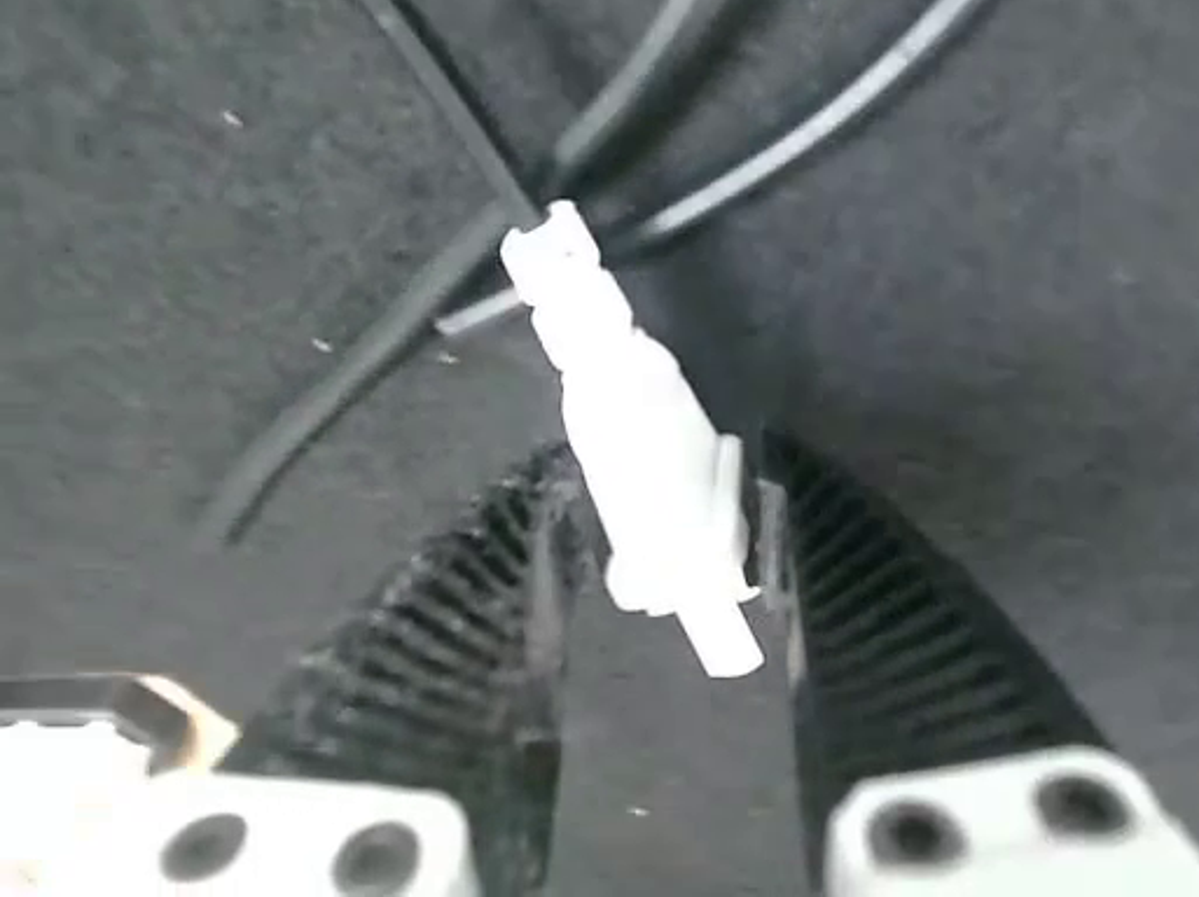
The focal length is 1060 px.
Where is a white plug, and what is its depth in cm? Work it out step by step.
Pixel: (662, 475)
Endpoints: (573, 205), (726, 676)
Apparent span = √((726 - 573)² + (676 - 205)²) = 495 px
Actual span ≈ 5.7 cm
Depth = focal length × actual span / apparent span = 1060 × 5.7 / 495 = 12.2 cm
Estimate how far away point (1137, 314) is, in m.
0.11
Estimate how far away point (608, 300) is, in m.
0.11
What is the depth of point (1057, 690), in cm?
8.9
